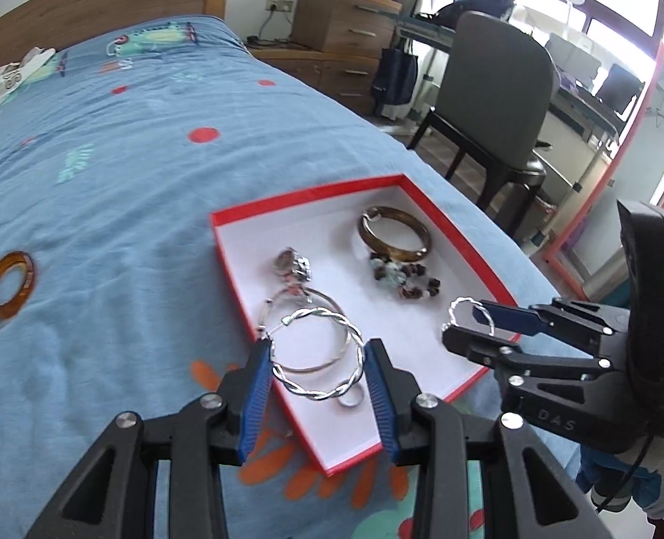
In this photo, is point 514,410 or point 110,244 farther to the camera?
point 110,244

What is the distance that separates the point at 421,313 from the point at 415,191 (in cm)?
13.0

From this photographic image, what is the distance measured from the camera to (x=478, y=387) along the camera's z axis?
0.677ft

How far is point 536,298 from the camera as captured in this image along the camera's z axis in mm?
290

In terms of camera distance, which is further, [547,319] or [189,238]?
[189,238]

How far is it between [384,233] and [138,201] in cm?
25.7

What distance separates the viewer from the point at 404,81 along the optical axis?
4.442ft

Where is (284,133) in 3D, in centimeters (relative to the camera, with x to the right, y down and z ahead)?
(-6.6, -19.4, 38.2)

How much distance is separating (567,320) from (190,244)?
301mm

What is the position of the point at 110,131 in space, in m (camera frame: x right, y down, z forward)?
(-0.354, -0.224, 0.330)

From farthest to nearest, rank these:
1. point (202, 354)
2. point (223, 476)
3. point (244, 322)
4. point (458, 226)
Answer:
point (458, 226) > point (244, 322) > point (202, 354) > point (223, 476)

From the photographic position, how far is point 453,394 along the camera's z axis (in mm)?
174

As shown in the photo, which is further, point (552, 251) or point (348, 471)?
point (552, 251)

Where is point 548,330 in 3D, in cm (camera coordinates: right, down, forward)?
(15.0, 4.1, 15.8)

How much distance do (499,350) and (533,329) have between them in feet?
0.180

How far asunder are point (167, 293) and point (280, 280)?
9.3 centimetres

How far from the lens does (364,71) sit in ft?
4.814

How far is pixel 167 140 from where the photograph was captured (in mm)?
331

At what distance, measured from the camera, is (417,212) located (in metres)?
0.295

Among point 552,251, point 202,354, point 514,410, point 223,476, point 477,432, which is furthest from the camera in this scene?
point 552,251

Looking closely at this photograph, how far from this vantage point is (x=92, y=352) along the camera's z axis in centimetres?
15.1

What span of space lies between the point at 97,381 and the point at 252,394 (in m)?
0.151

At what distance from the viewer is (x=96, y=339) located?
15.7 cm
